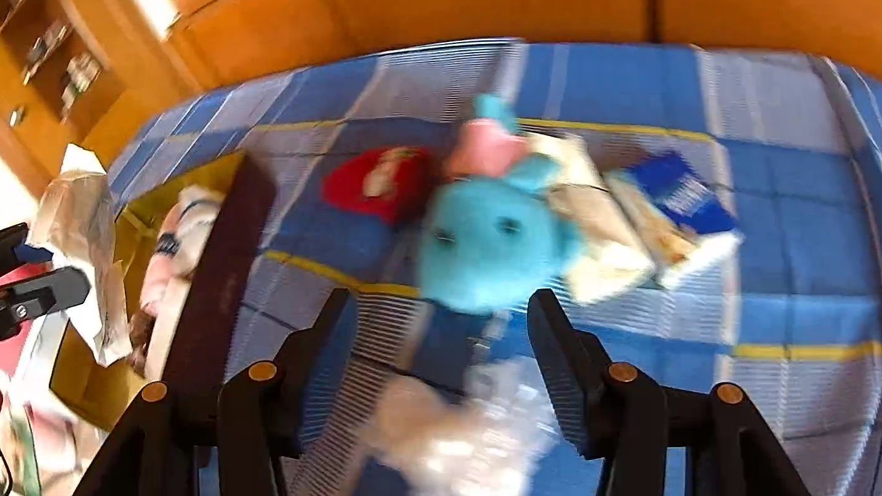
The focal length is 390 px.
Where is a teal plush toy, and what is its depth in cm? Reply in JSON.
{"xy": [493, 240], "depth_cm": 17.4}
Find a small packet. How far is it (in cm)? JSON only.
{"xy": [674, 211], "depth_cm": 18.2}
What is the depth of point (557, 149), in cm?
23.4
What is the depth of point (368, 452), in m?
0.169
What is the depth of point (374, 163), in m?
0.289
